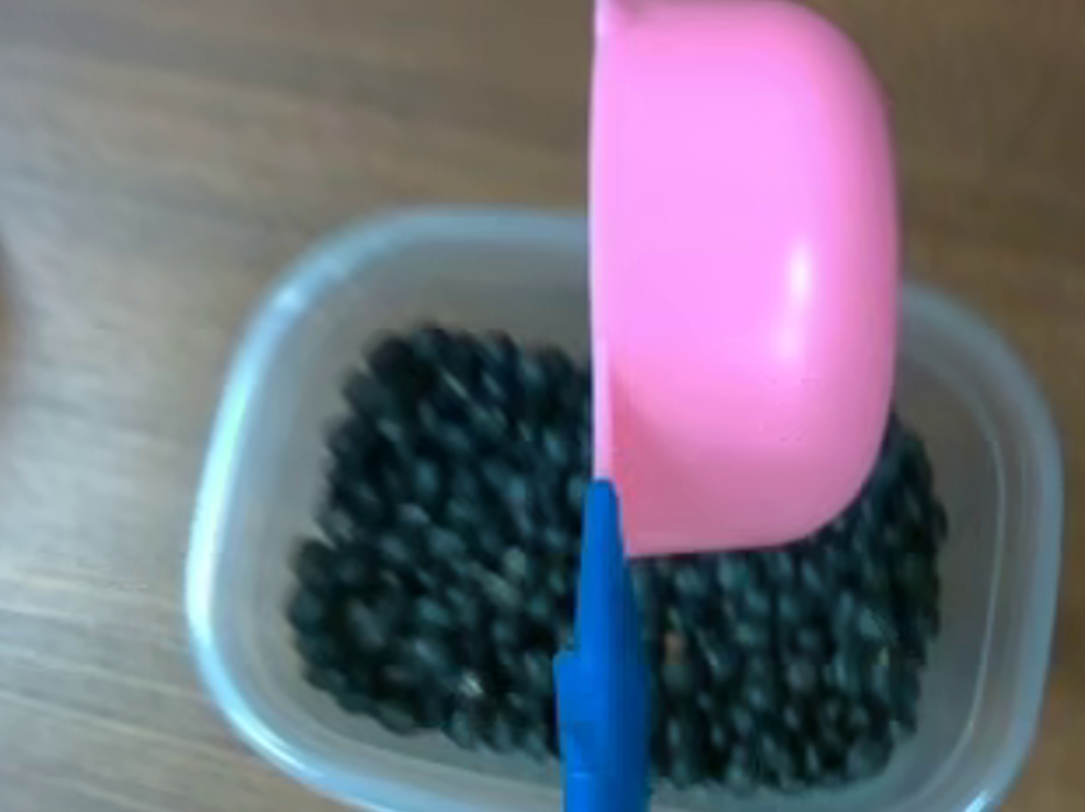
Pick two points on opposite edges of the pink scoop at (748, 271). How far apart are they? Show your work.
Physical size ≈ 3.5 cm
Endpoints: (593, 271), (897, 271)
Size in pixels = 897 − 593 = 304 px
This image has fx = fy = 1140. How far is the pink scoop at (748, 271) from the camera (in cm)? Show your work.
Distance = focal length × physical size ÷ size in pixels = 1140 × 3.5 ÷ 304 = 13.1 cm
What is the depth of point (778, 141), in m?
0.13
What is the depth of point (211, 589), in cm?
21.2
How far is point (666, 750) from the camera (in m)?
0.24
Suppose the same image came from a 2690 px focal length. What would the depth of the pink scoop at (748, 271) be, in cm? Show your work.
Distance = focal length × physical size ÷ size in pixels = 2690 × 3.5 ÷ 304 = 31.0 cm
